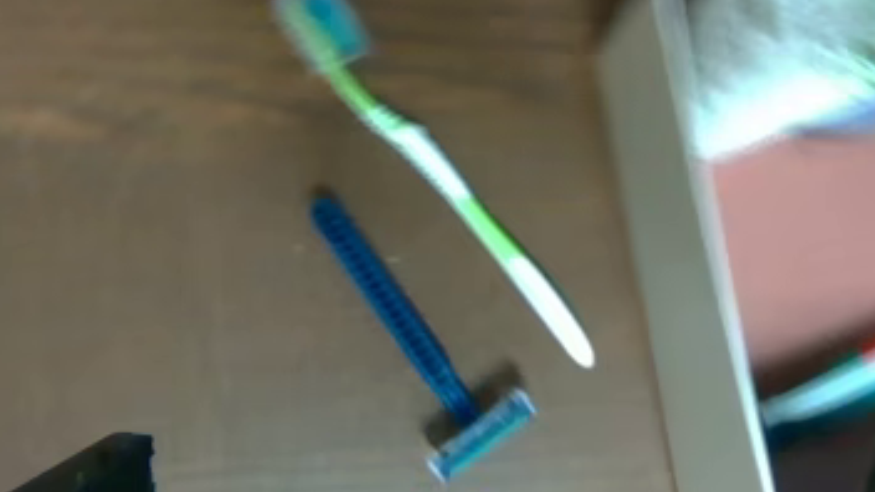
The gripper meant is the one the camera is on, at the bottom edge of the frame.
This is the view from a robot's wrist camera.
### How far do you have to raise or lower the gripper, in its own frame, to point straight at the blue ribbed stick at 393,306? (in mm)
It's 107 mm down.

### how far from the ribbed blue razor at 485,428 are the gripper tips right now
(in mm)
223 mm.

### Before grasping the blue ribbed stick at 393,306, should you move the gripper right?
No.

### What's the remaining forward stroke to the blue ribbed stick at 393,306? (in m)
0.190 m along the approach axis.

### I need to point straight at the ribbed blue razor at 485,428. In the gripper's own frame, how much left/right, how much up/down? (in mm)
The gripper should go 4 mm left and 148 mm down.

